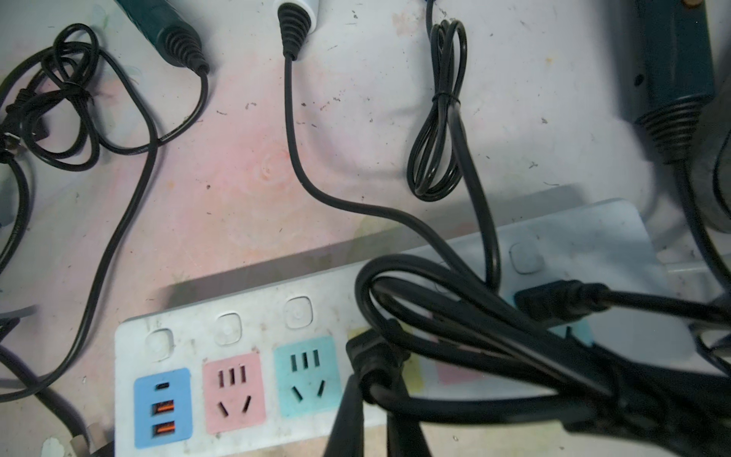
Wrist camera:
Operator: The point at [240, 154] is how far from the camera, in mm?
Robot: about 200 millimetres
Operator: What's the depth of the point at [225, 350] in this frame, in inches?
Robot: about 5.6 inches
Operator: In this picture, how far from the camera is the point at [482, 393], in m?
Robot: about 0.123 metres
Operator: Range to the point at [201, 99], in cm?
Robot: about 20.5 centimetres
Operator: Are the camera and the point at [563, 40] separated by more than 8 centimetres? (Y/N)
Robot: Y
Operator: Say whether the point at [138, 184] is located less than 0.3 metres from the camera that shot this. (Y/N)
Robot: Y
